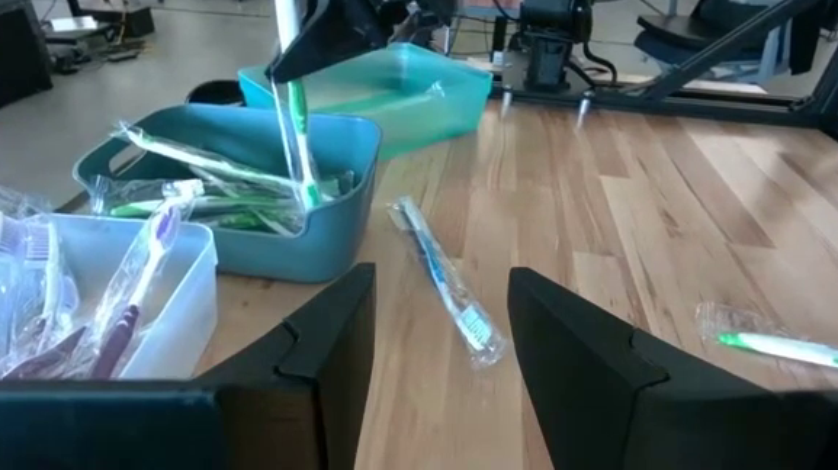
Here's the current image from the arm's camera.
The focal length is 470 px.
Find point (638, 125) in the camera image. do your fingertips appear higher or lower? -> lower
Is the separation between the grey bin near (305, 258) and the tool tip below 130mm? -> no
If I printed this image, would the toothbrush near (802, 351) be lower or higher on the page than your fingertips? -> lower
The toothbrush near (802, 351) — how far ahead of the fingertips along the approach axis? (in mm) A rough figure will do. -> 155
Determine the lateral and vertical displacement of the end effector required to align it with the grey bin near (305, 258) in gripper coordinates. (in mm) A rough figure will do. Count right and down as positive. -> (-76, 85)
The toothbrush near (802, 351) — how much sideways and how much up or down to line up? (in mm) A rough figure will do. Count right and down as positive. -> (247, 131)
